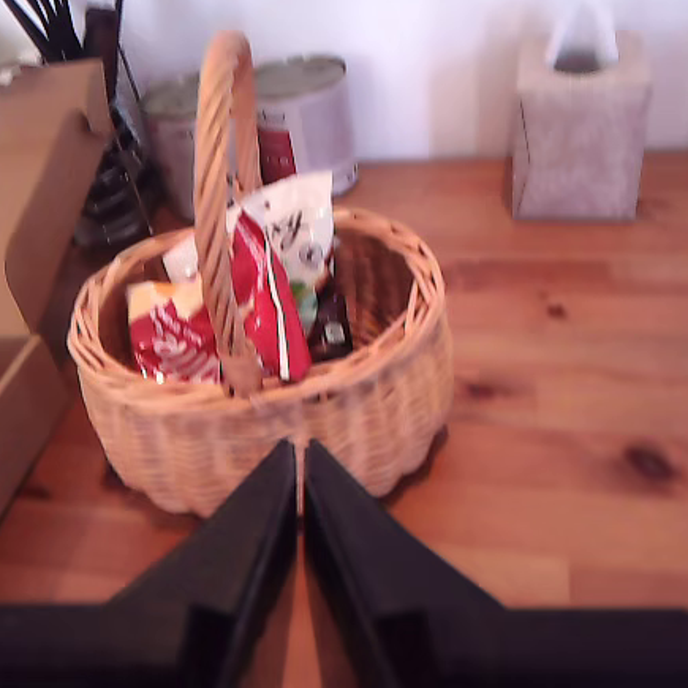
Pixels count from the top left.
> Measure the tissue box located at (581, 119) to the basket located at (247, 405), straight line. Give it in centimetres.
I get 38.0 centimetres.
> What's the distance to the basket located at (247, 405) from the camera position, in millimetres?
Around 334 millimetres.
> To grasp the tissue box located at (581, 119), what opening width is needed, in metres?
0.097 metres
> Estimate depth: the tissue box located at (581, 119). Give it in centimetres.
55.3 centimetres.
